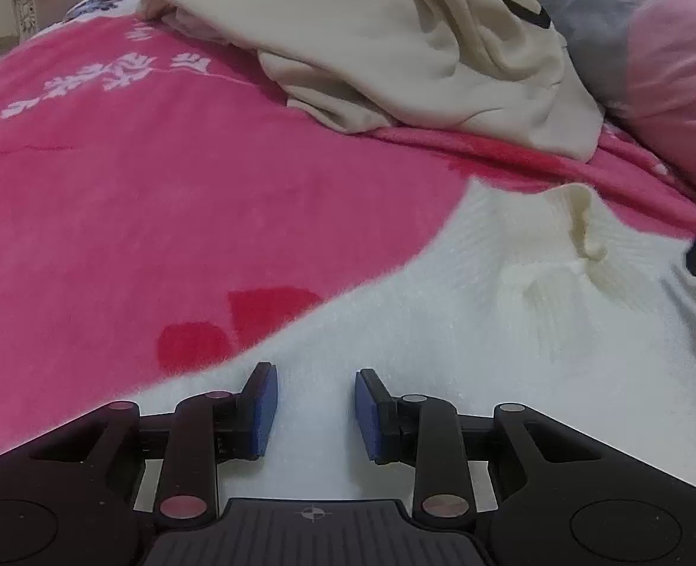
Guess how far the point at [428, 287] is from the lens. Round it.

18 centimeters

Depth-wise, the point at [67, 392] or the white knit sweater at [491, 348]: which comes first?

the point at [67, 392]

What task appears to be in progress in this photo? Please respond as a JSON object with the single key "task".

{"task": "handling or folding garments on a bed-like surface"}

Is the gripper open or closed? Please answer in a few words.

The gripper is open.

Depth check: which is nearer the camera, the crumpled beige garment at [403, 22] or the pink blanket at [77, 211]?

the pink blanket

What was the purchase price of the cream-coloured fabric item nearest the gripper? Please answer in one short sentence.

The purchase price cannot be determined from the photo.

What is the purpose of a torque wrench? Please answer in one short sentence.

A torque wrench is used to tighten a fastener to a specified torque.

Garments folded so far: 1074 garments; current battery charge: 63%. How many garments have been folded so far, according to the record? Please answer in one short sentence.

According to the record, 1074 garments have been folded so far.

